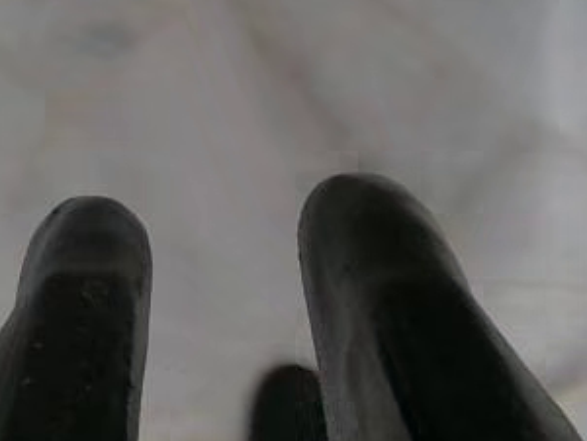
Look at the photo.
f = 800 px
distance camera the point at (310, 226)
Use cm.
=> 10.1 cm
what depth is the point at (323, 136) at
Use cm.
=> 69.4 cm
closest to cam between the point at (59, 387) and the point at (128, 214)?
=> The point at (59, 387)
